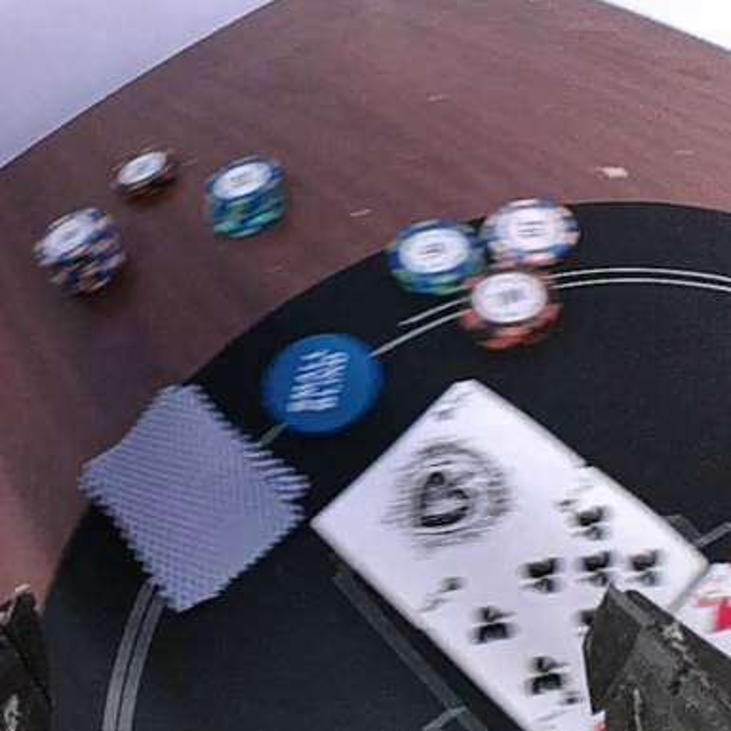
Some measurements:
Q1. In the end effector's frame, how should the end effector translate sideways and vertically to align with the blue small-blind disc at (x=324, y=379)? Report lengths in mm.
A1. Move 2 millimetres right and 55 millimetres down.

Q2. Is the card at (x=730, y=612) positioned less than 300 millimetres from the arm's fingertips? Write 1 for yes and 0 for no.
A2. 1

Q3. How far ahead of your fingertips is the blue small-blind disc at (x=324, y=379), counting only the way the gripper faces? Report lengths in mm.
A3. 175 millimetres ahead.

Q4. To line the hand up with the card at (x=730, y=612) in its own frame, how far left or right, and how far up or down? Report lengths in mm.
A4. You'd move 144 millimetres right and 85 millimetres down.

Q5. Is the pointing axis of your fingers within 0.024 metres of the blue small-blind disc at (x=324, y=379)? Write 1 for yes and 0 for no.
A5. 0

